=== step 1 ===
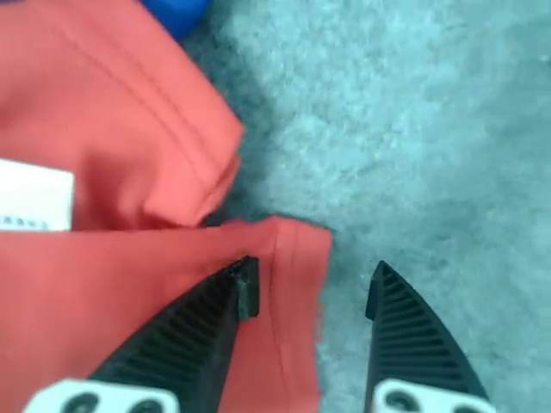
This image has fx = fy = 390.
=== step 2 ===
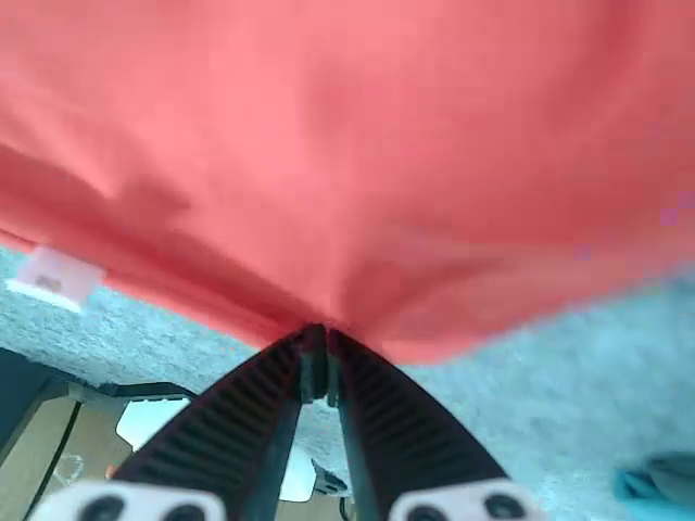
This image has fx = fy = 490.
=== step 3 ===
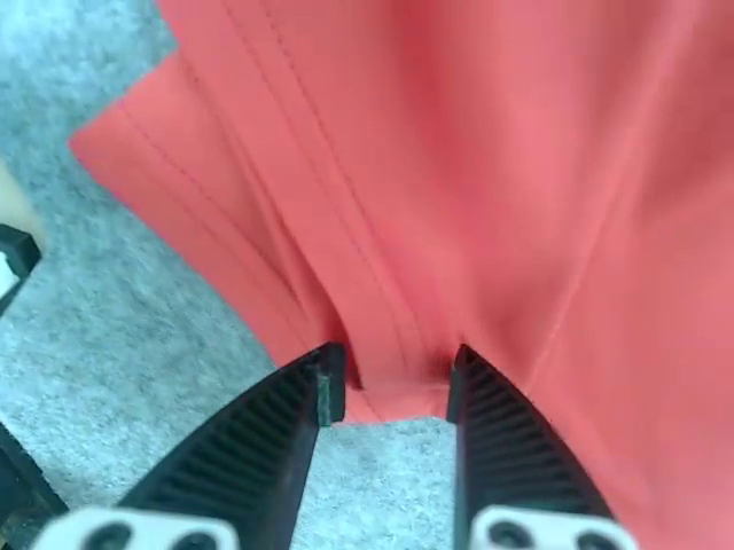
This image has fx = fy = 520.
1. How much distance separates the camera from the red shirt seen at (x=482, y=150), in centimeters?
The camera sees the red shirt seen at (x=482, y=150) at a depth of 11.0cm.
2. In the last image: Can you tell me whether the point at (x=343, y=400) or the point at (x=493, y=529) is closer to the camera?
Of the point at (x=343, y=400) and the point at (x=493, y=529), the lower depth value goes to the point at (x=493, y=529).
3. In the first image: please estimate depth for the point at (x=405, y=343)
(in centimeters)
The distance from the camera to the point at (x=405, y=343) is 9.0cm.
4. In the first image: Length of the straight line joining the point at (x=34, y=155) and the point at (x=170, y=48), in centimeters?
Straight-line distance, the point at (x=34, y=155) to the point at (x=170, y=48): 3.8cm.
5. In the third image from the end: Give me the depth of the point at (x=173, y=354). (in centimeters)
The point at (x=173, y=354) lies at roughly 8.7cm from the camera.
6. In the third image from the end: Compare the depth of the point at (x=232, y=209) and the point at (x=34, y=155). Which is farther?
Comparing the point at (x=34, y=155) and the point at (x=232, y=209), the more distant object is the point at (x=232, y=209).
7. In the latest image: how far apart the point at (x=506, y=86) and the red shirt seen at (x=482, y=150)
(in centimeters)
The distance from the point at (x=506, y=86) to the red shirt seen at (x=482, y=150) is 1.4cm.
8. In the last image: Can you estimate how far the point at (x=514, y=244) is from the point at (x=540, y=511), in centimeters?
Between the point at (x=540, y=511) and the point at (x=514, y=244), the distance is 6.2cm.
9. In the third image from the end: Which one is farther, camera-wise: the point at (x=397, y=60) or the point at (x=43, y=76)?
Seen from the camera, of the point at (x=397, y=60) and the point at (x=43, y=76) the further one is the point at (x=397, y=60).
